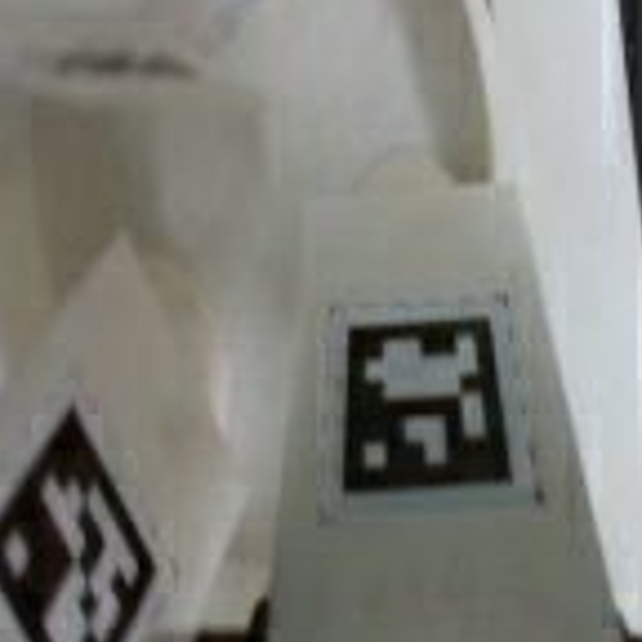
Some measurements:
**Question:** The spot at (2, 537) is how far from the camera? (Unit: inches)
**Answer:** 4.2 inches

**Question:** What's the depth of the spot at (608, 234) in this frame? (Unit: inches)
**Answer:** 4.8 inches

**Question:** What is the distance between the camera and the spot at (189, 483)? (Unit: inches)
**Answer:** 5.2 inches

